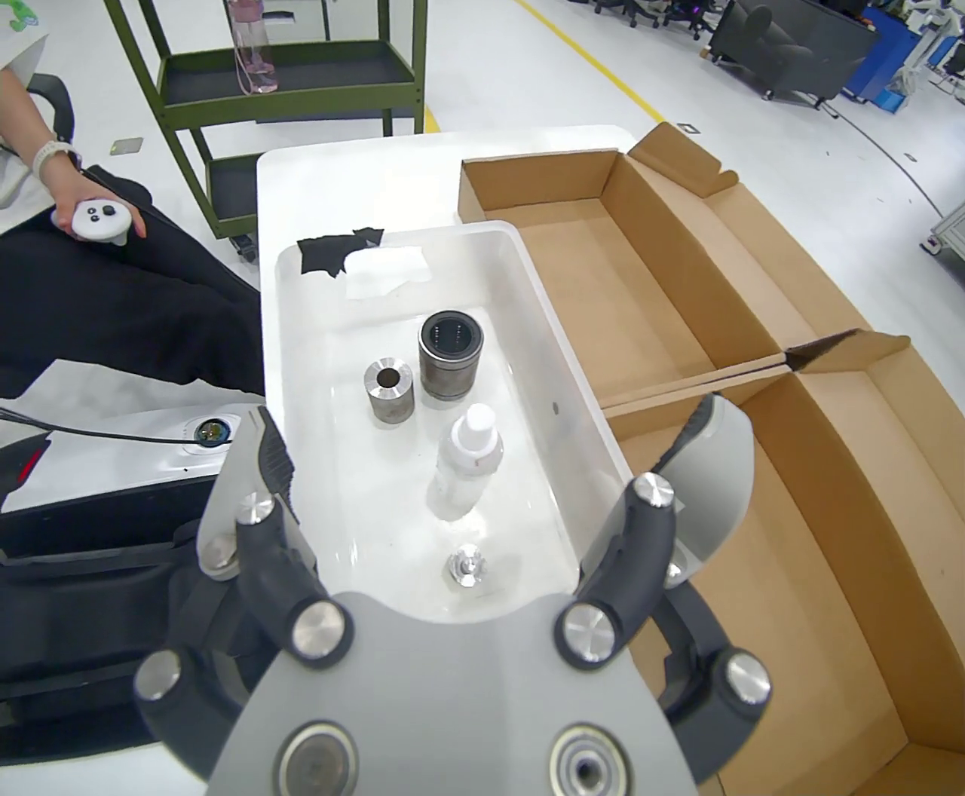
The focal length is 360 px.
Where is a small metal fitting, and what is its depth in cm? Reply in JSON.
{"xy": [464, 567], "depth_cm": 26.8}
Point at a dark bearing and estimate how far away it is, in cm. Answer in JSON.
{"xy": [448, 356], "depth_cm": 27.1}
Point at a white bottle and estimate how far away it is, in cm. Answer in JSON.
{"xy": [468, 459], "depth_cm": 19.5}
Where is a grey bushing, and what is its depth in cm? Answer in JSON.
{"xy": [388, 387], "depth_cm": 29.3}
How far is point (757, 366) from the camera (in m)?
0.297
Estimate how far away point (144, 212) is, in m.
0.520
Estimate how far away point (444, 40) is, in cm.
214.6
